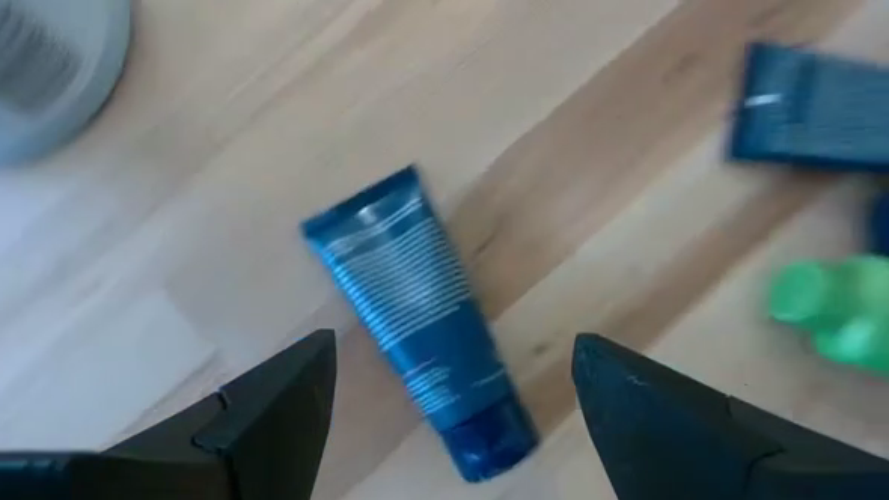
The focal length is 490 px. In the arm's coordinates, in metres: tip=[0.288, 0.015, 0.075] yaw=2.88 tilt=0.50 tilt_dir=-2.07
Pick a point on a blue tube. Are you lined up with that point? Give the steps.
Blue tube: at (419, 318)
Going straight down, the gripper lands at: (426, 355)
Gap right in the image: about -0.002 m
Gap up in the image: about 0.011 m
Image right, in the arm's axes = (cos(yaw), sin(yaw)) = (cos(2.88), sin(2.88)) = (-0.966, 0.259)
Image up, in the arm's axes = (-sin(yaw), cos(yaw)) = (-0.259, -0.966)
Move = gap right * image right + gap up * image up = -0.002 * (-0.966, 0.259) + 0.011 * (-0.259, -0.966) = (-0.001, -0.011) m
New position = tip + move = (0.288, 0.015) + (-0.001, -0.011) = (0.287, 0.004) m
Distance to move = sqrt((-0.001)^2 + (-0.011)^2) = 0.011 m
Lined up (within 0.02 m)? 0.011 < 0.02, so yes
